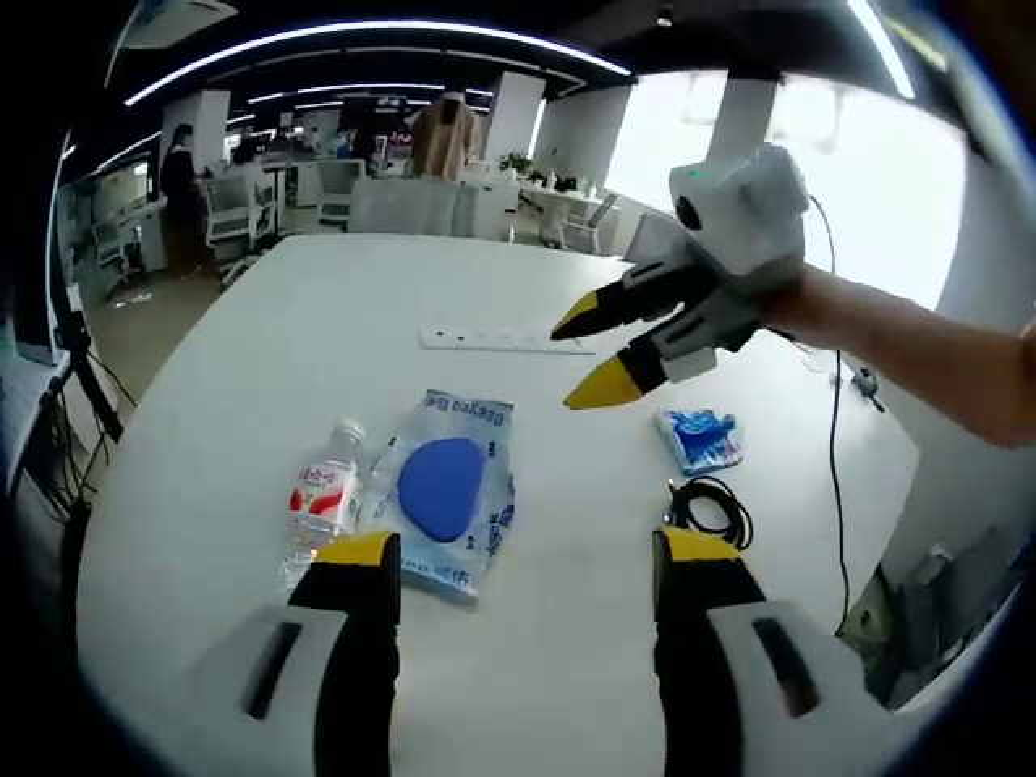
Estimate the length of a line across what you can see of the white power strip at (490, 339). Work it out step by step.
Real size ≈ 27.4 cm
Endpoints: (421, 337), (586, 343)
Size in the image = √((586 - 421)² + (343 - 337)²) = 165 px
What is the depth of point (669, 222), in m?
1.977
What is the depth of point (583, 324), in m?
0.252
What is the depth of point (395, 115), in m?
2.246
